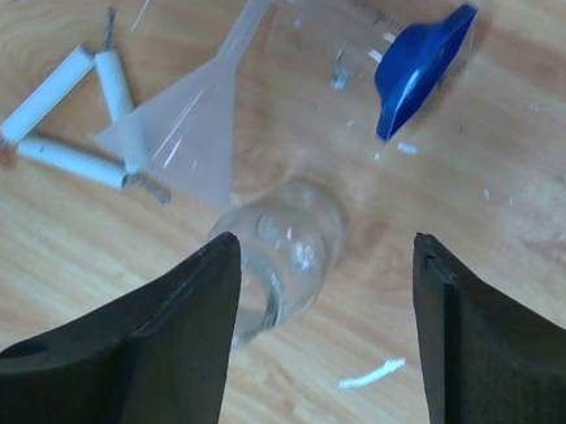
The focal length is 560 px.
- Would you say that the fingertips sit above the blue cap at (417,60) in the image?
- No.
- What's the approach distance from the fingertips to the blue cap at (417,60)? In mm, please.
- 66 millimeters.
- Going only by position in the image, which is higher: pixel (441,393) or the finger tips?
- The finger tips.
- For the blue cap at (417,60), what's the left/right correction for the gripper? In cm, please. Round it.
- Right by 3 centimeters.
